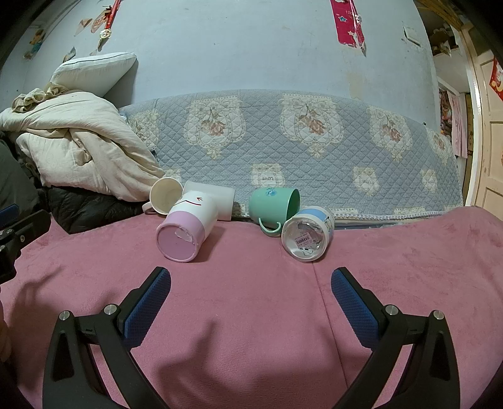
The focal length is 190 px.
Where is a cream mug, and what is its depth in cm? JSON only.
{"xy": [165, 197], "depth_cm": 39.8}
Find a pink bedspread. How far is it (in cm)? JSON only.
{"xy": [251, 315], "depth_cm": 18.2}
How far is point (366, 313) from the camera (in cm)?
6.3
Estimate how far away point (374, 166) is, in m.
0.486
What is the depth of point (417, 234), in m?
0.340
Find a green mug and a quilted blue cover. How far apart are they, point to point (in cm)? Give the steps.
Green mug: at (273, 206), depth ≈ 36.8 cm
Quilted blue cover: at (283, 142), depth ≈ 51.0 cm
Gap across the image ≈ 19.0 cm
Depth gap = 51.0 − 36.8 = 14.2 cm
Straight-line distance = √(gap across the image² + depth gap²) = √(19.0² + 14.2²) = 23.7 cm
